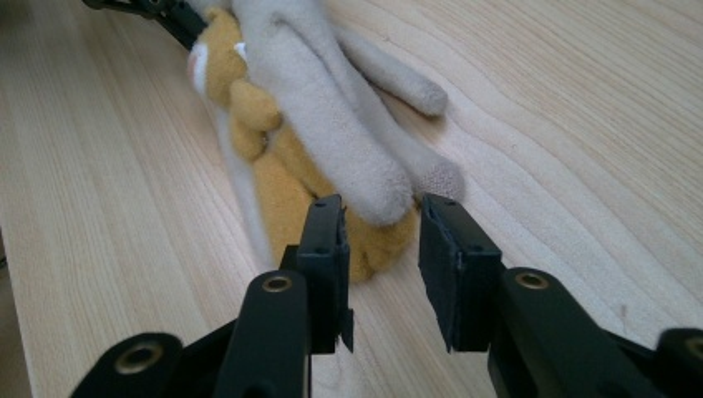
What depth would a depth sensor at the camera report for point (22, 277)? Measure in centimeters. A rough figure will do. Number only.
18

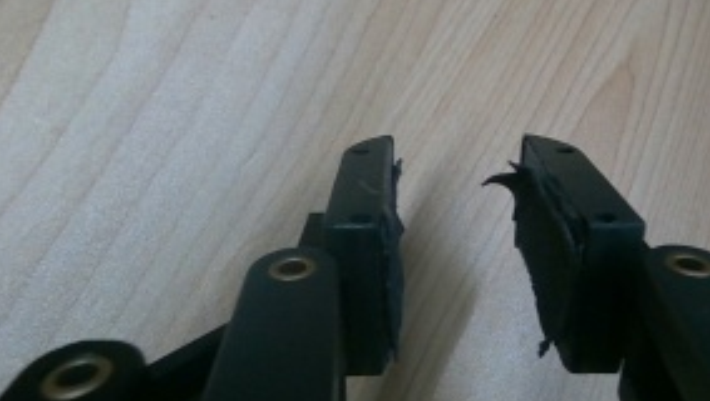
What depth would a depth sensor at the camera report for point (615, 286)? Measure in centimeters. A rough figure will do. Number only.
7

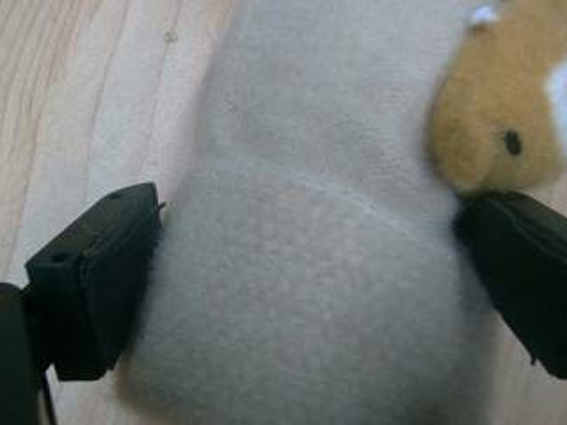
What depth would a depth sensor at the camera report for point (464, 120)? Measure in centimeters. A rough figure will do. Number only.
8

